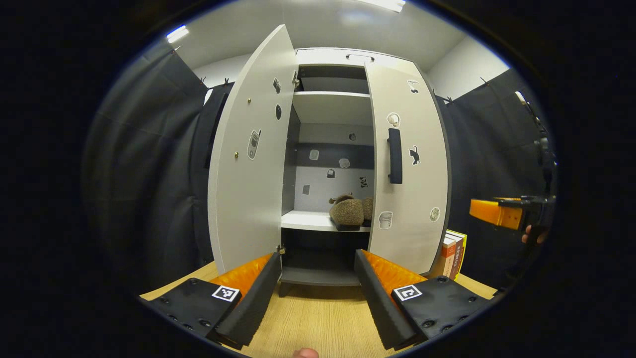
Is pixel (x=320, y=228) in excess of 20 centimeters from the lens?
Yes
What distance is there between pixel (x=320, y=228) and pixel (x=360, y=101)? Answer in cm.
It comes to 47.3 centimeters.
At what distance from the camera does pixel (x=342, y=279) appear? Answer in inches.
Somewhere near 16.1 inches.
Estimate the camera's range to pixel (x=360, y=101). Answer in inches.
About 18.3 inches from the camera.
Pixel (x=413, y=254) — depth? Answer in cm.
Pixel (x=413, y=254) sits about 33.2 centimeters away.
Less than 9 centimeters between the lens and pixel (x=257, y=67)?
No
